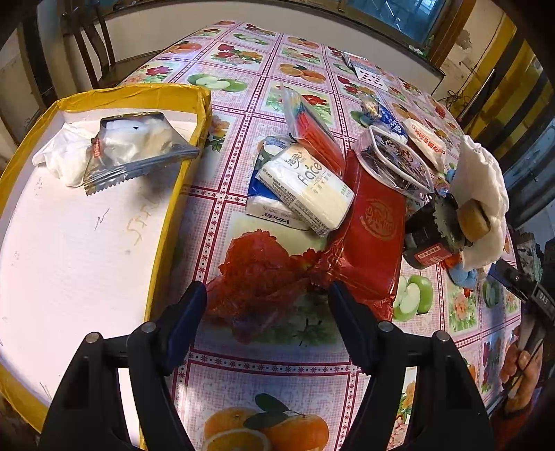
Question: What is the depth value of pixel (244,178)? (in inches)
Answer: 7.4 inches

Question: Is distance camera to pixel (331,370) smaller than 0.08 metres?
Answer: no

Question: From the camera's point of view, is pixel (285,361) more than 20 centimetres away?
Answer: no

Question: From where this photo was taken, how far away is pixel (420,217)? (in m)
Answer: 0.163 metres

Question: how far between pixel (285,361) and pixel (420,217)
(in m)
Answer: 0.169 metres

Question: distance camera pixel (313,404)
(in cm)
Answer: 11.2 centimetres

